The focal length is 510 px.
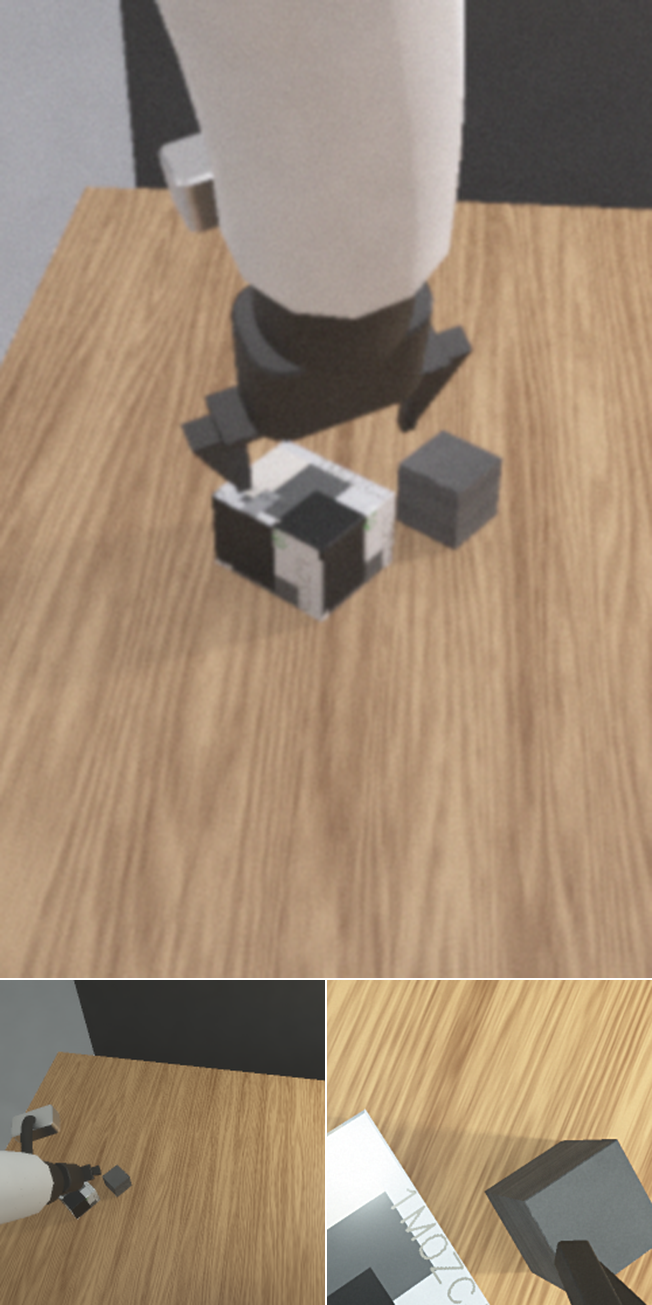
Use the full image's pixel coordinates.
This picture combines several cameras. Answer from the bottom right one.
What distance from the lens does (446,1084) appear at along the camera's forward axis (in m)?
0.173

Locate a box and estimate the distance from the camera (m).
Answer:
(344, 1265), 0.121 m

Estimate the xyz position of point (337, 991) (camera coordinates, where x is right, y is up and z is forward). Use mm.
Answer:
(-49, 49, 160)

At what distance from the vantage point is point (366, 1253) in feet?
0.403

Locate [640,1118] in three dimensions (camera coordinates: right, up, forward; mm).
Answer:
(55, 9, 198)

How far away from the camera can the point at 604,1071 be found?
0.633 feet

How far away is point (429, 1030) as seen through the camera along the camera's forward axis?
171 millimetres

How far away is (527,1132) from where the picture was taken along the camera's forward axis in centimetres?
18.3

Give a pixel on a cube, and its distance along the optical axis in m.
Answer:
(578, 1206), 0.150 m

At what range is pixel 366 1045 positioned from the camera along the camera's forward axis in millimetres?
164

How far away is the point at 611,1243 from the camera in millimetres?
154

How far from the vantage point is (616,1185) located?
6.09 inches
